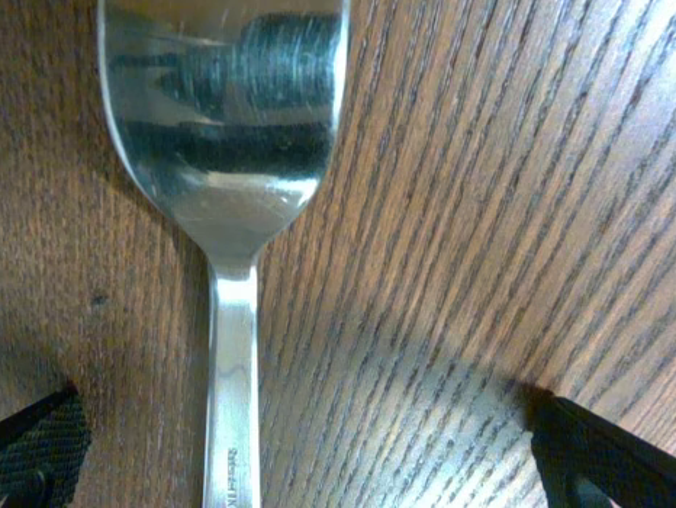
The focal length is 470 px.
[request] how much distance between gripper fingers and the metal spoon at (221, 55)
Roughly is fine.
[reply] 70 mm
